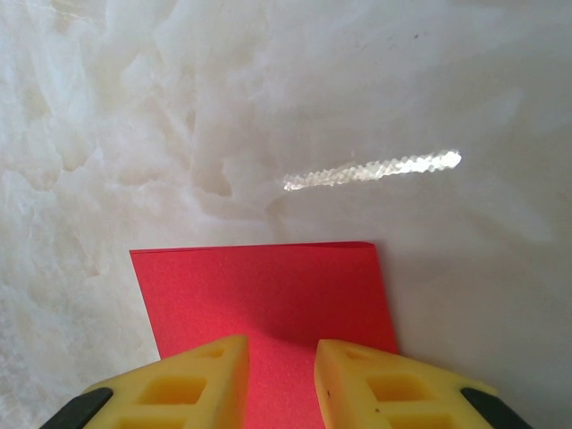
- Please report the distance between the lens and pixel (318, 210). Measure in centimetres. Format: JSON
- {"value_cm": 8.2}
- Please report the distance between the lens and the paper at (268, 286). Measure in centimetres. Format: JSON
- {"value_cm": 9.6}
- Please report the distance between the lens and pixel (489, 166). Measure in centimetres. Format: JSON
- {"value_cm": 6.2}
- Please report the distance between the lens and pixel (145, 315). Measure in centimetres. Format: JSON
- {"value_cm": 13.3}
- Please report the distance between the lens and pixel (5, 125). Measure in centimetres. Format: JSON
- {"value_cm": 15.5}
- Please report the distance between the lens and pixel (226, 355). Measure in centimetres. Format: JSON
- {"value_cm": 7.7}
